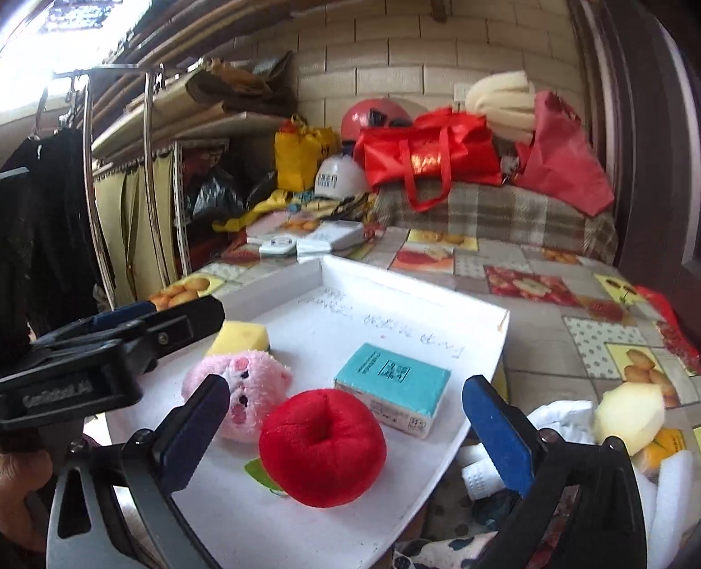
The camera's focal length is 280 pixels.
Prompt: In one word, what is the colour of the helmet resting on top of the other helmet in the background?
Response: Red.

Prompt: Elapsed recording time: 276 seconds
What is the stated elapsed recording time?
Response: The stated elapsed recording time is 276 seconds.

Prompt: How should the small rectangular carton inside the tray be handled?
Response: Grip opposite sides gently, without crushing.

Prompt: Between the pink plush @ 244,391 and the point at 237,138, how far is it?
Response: That's roughly 49.8 inches.

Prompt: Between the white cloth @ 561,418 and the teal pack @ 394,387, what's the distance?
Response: About 4.3 inches, straight-line.

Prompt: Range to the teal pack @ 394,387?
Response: Around 6.7 inches.

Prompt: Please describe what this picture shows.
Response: The picture shows a gripper positioned over a shallow open box holding several small items, including plush toys, on a table with a patterned covering in a cluttered room.

